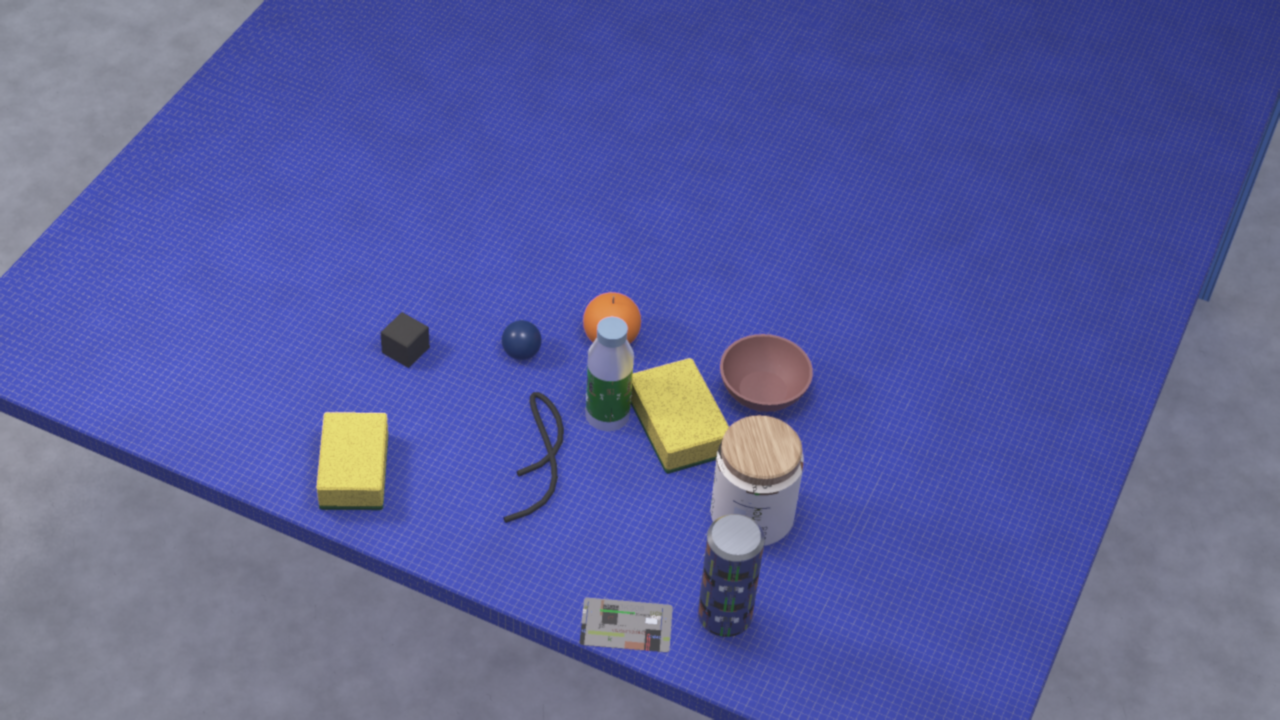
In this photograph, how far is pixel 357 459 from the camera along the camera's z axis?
2.019 m

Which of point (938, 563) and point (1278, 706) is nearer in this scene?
point (938, 563)

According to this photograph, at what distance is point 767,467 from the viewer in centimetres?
193.9

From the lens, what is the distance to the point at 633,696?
2.621 metres

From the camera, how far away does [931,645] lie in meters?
1.951

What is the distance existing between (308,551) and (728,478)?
0.967 m

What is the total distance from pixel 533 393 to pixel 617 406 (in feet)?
0.332

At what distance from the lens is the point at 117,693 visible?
8.493 feet

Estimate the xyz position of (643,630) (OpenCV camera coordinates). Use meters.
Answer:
(0.003, 0.259, 1.945)

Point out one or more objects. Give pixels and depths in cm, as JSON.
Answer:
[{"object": "bottle", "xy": [609, 376], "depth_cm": 203.7}, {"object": "can", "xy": [730, 574], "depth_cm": 186.3}]

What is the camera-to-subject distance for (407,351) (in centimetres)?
212.5

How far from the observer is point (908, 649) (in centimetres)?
194.6

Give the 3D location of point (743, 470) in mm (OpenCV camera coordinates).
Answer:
(99, 105, 1935)

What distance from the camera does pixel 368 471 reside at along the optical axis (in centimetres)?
201.0

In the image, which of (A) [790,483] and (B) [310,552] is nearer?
(A) [790,483]

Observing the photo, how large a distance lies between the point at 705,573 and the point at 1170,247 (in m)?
0.766

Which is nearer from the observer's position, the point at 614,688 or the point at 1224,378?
the point at 614,688

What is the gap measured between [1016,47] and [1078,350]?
0.502 m
